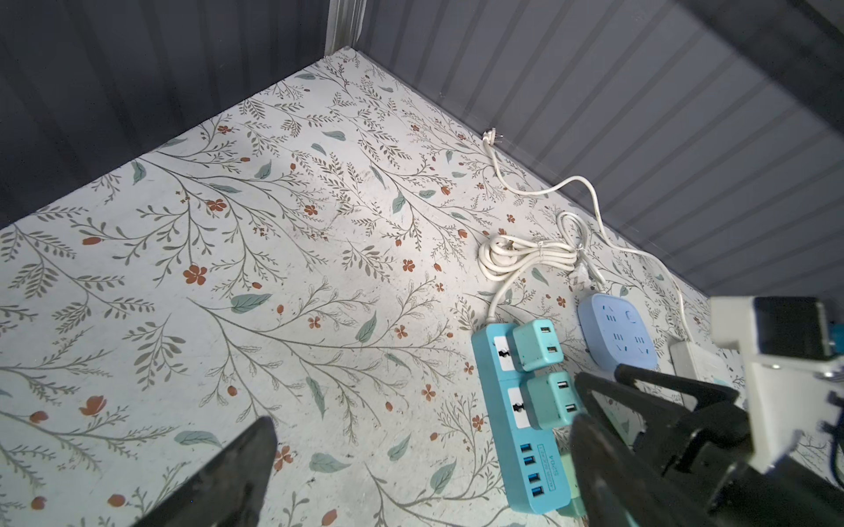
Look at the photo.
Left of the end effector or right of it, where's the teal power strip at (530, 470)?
Right.
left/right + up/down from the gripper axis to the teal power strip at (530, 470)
Right 9.8 cm; down 18.6 cm.
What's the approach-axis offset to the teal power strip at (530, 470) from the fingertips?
9.7 cm.
